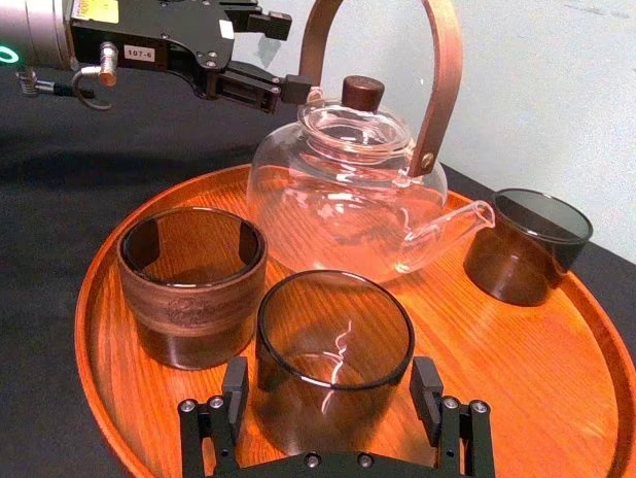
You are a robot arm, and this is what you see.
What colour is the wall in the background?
Pale grey or white
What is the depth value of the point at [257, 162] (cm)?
27.7
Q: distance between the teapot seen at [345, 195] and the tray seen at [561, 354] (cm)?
16.8
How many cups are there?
There are three cups.
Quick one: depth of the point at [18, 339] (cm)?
21.2
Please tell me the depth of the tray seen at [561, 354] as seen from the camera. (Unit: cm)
25.0
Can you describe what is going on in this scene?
A tea set with a clear glass teapot and dark, see-through cups sits on a round orange-brown wooden tray. The black fingers of a gripper are on either side of the nearest cup, and another robot arm reaches in from the upper left near the teapot. The tray rests on a dark surface in front of a light wall.
